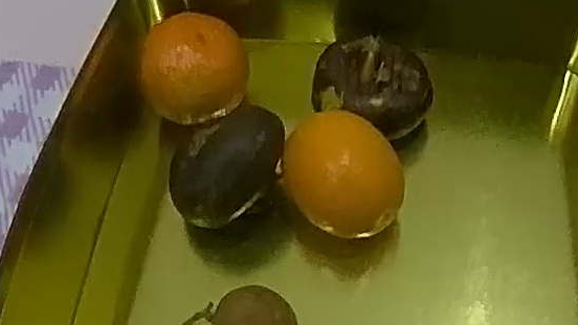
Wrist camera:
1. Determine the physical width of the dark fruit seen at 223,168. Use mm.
approximately 29 mm
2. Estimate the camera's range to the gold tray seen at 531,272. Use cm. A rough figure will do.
approximately 20 cm
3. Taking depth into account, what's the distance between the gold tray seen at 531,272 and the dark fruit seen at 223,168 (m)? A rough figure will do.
approximately 0.10 m
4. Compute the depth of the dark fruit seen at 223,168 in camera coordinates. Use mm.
approximately 188 mm
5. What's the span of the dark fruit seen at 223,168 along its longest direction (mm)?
approximately 41 mm
